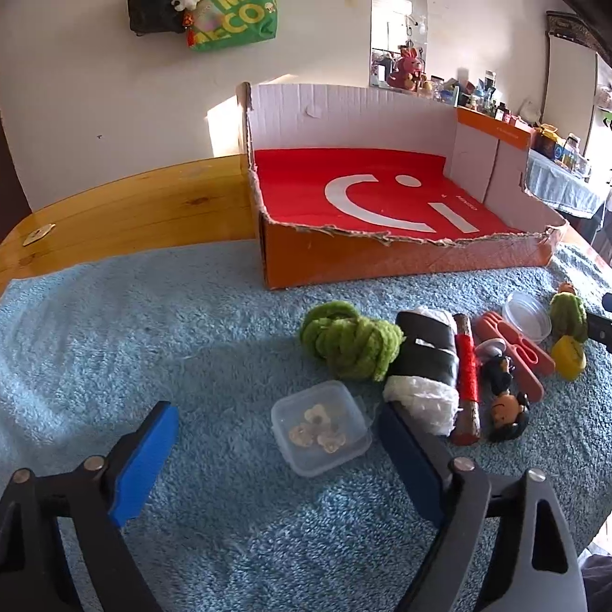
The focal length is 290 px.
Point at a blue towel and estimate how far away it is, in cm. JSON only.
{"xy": [82, 347], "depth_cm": 14.7}
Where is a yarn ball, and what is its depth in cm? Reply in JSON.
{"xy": [359, 347], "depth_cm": 11.2}
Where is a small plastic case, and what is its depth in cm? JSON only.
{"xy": [319, 426], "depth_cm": 11.7}
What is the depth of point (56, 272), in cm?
20.0
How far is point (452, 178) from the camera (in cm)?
29.8
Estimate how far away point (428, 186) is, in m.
0.28
